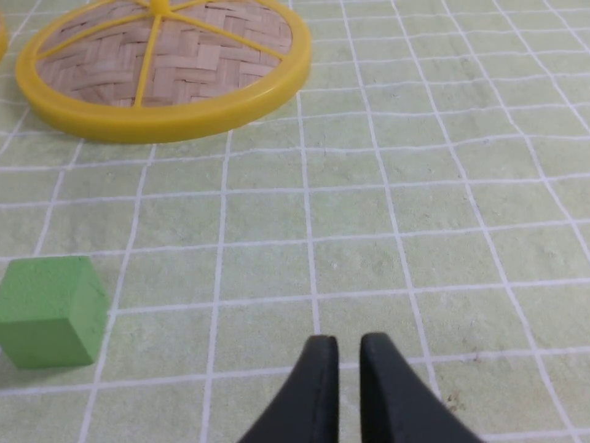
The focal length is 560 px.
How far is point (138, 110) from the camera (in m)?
0.368
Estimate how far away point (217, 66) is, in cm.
39.8
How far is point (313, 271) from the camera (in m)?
0.287
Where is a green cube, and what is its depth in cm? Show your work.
Location: (45, 311)
Edge pixels: (44, 257), (49, 367)
Span in the image = √((49 − 44)² + (367 − 257)²) = 110 px
Physical span ≈ 4.8 cm
Distance from the camera = focal length × physical span ÷ span in the image = 560 × 4.8 ÷ 110 = 24.4 cm
